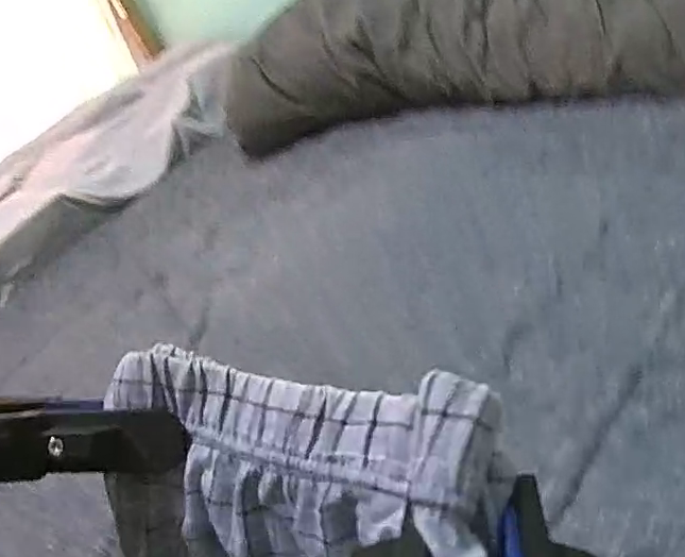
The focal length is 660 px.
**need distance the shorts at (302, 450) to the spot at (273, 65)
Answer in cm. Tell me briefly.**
Around 101.3 centimeters.

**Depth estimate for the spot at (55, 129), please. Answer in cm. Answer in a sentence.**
Its depth is about 168.4 centimeters.

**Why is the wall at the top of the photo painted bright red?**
The bit of wall visible at the top is actually pale green, not red.

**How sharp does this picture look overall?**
Somewhat blurry and grainy

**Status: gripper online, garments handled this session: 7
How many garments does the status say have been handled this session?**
The status says 7 garments have been handled this session.

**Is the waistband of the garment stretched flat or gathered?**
The waistband is gathered into small puckers.

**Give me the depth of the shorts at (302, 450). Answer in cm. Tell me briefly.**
15.4 centimeters or so.

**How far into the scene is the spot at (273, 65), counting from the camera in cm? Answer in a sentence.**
It's roughly 107.7 centimeters from the lens.

